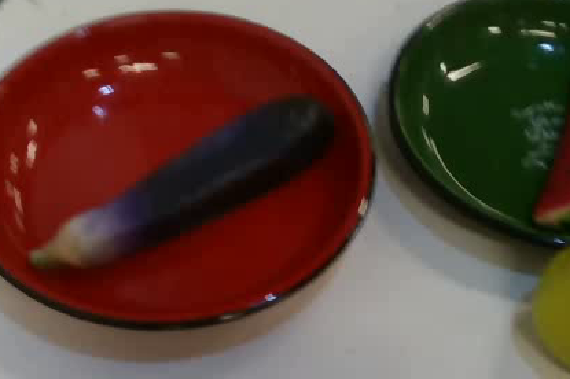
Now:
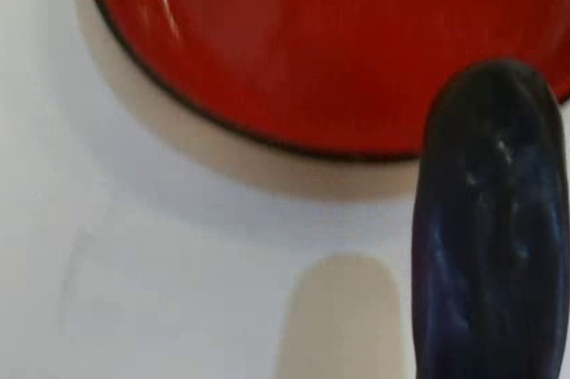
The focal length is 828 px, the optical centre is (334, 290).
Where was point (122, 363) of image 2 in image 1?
out of view
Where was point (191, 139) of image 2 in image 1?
[23, 334]
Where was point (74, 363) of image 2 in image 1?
out of view
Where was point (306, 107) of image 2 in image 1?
[115, 309]
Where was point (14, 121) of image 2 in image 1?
out of view
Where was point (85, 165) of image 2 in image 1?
out of view
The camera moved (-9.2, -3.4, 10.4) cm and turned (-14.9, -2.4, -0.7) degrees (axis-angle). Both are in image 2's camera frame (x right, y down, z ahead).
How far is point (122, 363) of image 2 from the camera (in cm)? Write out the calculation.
Match in image 1: out of view, so can't triangulate
Depth ≈ 32.8 cm
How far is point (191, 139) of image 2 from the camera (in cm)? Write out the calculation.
Match in image 1: (23, 334)
Lens distortion: small
Without the rotation = (23, 334) rotated by (14.9, 2.4, 0.7) degrees = (57, 113)
Shift in x = 57 − 191 = -134 px
Pixels from centre = 57 − 334 = -277 px
Depth = (focal length × move right − pixels from centre × move ahead) / shift = (828 × (-9.2) − (-277) × 10.4) / (-134) = (-7617.6 − (-2880.8)) / (-134) = -4736.8 / (-134) = 35.3 cm
